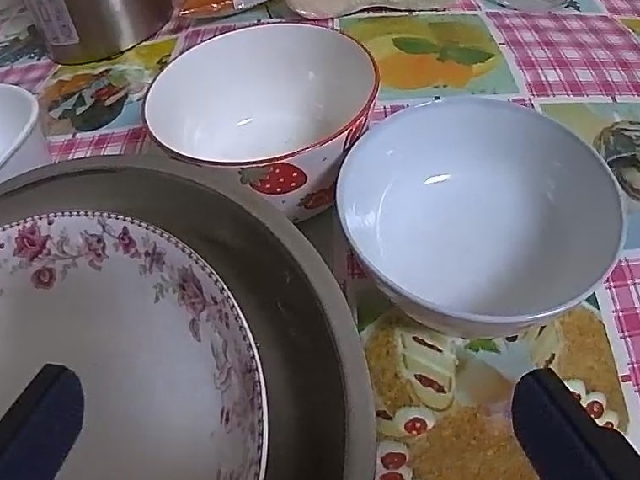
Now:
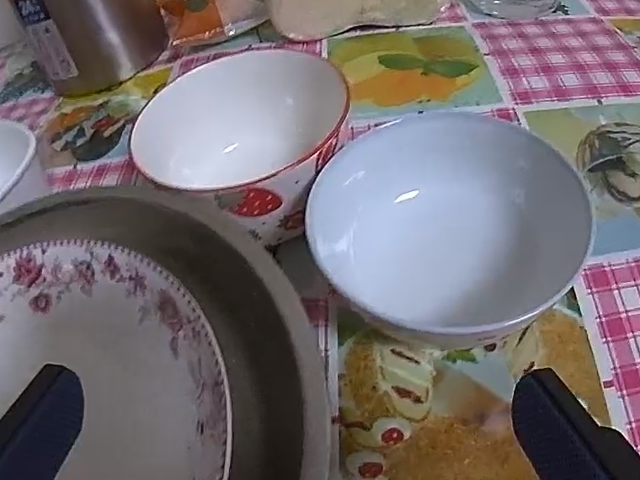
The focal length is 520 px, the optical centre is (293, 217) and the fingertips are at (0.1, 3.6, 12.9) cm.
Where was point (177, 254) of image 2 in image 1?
[200, 230]
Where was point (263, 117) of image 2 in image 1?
[282, 92]
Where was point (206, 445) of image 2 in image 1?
[233, 435]
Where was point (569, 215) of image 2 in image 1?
[601, 210]
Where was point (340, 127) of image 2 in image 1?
[369, 106]
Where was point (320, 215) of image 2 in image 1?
[350, 194]
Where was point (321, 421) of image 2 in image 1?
[364, 412]
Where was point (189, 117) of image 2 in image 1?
[206, 88]
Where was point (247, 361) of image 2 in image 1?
[278, 346]
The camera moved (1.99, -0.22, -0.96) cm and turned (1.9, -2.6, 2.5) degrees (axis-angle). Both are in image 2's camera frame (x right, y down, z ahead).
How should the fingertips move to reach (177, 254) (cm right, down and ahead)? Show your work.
Match in image 1: (200, 230)
Lens distortion: small
With the camera's turn undone = (200, 230) rotated by (-1.9, 2.6, -2.5) degrees = (225, 251)
Shift in x = 225 − 177 = 48 px
Pixels from centre = 225 − 293 = -68 px
Depth = (focal length × move right − pixels from centre × move ahead) ÷ shift = (520 × 1.99 − (-68) × (-0.96)) ÷ 48 = (1034.8 − 65.28) ÷ 48 = 969.52 ÷ 48 = 20.2 cm
Right of the camera = (x − centre x) × depth ÷ focal length = (177 − 293) × 20.2 ÷ 520 = -4.5 cm
Down from the camera = (y − centre y) × depth ÷ focal length = (254 − 217) × 20.2 ÷ 520 = 1.4 cm
From the fingertips = (right, down, depth) − fingertips = (-4.5, 1.4, 20.2) − (0.1, 3.6, 12.9) = (-4.6, -2.2, 7.3) cm
Between the fingers? no
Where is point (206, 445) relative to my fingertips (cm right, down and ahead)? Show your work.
Match in image 1: (233, 435)
Lens distortion: large, but it has little effect on this depth
With the camera's turn undone = (233, 435) rotated by (-1.9, 2.6, -2.5) degrees = (266, 457)
Shift in x = 266 − 206 = 60 px
Pixels from centre = 266 − 293 = -27 px
Depth = (focal length × move right − pixels from centre × move ahead) ÷ shift = (520 × 1.99 − (-27) × (-0.96)) ÷ 60 = (1034.8 − 25.92) ÷ 60 = 1008.88 ÷ 60 = 16.8 cm
Right of the camera ≈ -3.0 cm
Down from the camera ≈ 8.0 cm
From the fingertips = (right, down, depth) − fingertips = (-3.0, 8.0, 16.8) − (0.1, 3.6, 12.9) = (-3.1, 4.4, 3.9) cm
Between the fingers? no
